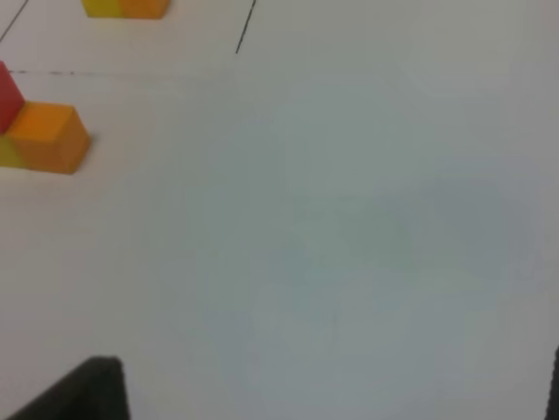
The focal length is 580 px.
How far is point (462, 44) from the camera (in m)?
0.58
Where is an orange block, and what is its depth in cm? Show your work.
Pixel: (49, 135)
Edges: (44, 171), (52, 104)
Apparent span = √((52 − 44)² + (171 − 104)²) = 67 px
Actual span ≈ 5.5 cm
Distance from the camera = focal length × actual span / apparent span = 580 × 5.5 / 67 = 47.6 cm
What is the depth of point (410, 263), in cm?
42.8
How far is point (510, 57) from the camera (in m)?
0.56
